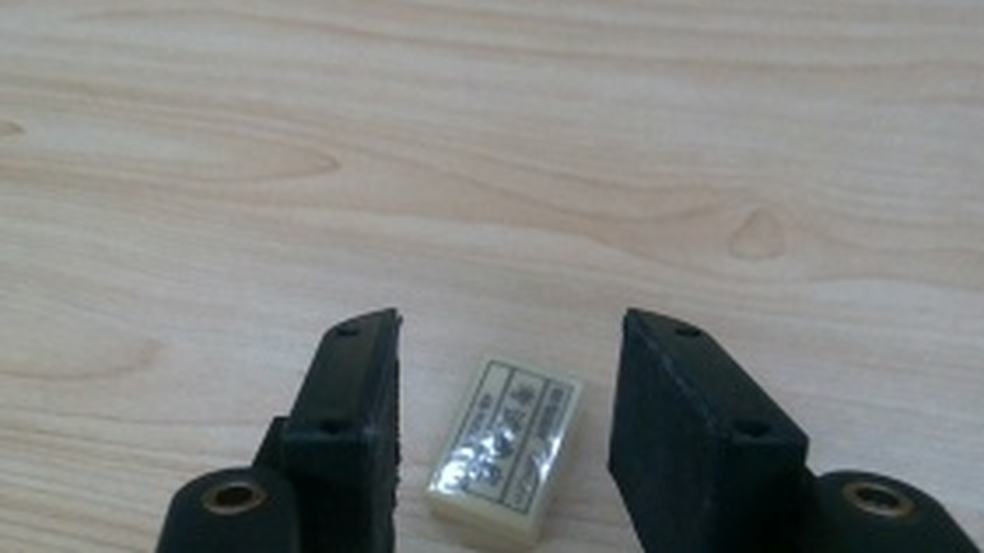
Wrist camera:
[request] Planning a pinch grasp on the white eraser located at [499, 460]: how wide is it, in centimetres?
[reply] 2.0 centimetres
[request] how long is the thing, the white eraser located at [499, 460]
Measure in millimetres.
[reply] 33 millimetres
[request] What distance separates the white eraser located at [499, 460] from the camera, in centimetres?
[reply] 14.3 centimetres
